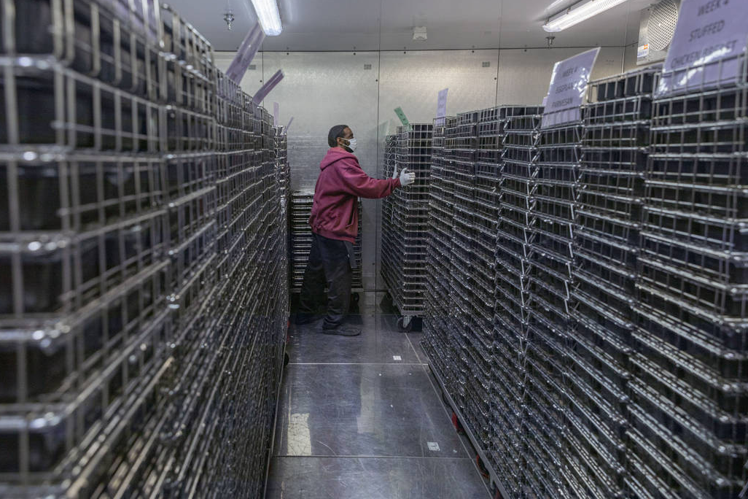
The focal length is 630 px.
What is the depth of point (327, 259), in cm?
498.0
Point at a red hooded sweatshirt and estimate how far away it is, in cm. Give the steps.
Position in the image: (343, 195)
Opposite edges: (326, 236), (355, 155)
Size in the image = sqrt((355 - 326)^2 + (236 - 155)^2) = 86 px
Actual size: about 67.1 cm
Distance = focal length * actual size / size in the image = 630 * 67.1 / 86 = 491.5 cm
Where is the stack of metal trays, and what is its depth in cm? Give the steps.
Position in the image: (485, 260)
Opposite edges: (490, 108), (498, 470)
Size in the image = sqrt((498 - 490)^2 + (470 - 108)^2) = 362 px
Actual size: about 177.0 cm
Distance = focal length * actual size / size in the image = 630 * 177.0 / 362 = 308.0 cm
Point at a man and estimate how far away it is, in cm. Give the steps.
Position in the image: (337, 230)
Opposite edges: (324, 331), (348, 126)
Size in the image = sqrt((348 - 324)^2 + (331 - 126)^2) = 206 px
Actual size: about 162.3 cm
Distance = focal length * actual size / size in the image = 630 * 162.3 / 206 = 496.4 cm
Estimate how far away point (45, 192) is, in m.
1.293
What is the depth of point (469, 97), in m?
6.126
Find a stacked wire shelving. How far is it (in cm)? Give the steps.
Position in the image: (407, 222)
Opposite edges: (403, 328), (410, 125)
Size in the image = sqrt((410 - 403)^2 + (328 - 125)^2) = 203 px
Actual size: about 159.6 cm
Distance = focal length * actual size / size in the image = 630 * 159.6 / 203 = 495.3 cm
